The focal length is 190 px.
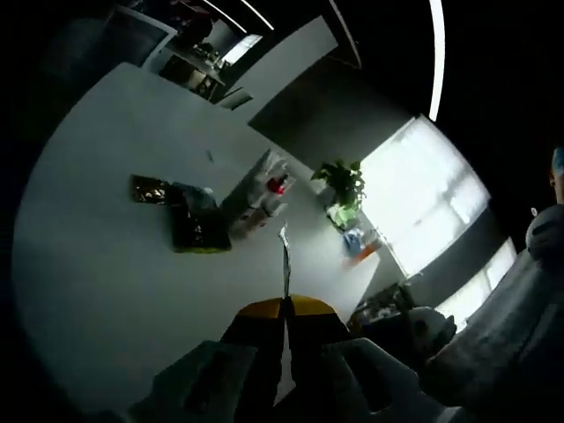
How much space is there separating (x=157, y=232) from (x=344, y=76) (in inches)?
147.24

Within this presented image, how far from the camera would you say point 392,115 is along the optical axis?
2.280 meters

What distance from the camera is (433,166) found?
1975 mm

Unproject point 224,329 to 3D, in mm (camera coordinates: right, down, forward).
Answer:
(-88, 169, 219)

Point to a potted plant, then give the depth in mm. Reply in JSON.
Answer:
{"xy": [342, 183], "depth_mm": 1178}

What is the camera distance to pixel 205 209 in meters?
0.346

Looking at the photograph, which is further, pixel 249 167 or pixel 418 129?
pixel 418 129

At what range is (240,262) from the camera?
1.109ft

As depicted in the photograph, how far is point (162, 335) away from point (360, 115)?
3.197 meters

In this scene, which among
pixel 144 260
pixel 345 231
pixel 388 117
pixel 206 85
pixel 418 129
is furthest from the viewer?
pixel 206 85

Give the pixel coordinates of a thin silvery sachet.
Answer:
(286,265)

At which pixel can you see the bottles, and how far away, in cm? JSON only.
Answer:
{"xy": [263, 201], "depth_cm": 36.4}

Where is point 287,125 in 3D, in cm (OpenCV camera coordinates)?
(3.5, -155.3, 313.5)

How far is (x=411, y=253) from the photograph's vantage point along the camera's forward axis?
2.062m

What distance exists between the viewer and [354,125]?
8.441ft

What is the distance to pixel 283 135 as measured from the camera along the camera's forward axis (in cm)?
316.5

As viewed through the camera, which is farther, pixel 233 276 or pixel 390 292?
pixel 390 292

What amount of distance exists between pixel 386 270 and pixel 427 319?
2.371m

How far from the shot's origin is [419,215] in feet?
6.751

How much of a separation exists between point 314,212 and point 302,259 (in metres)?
0.442
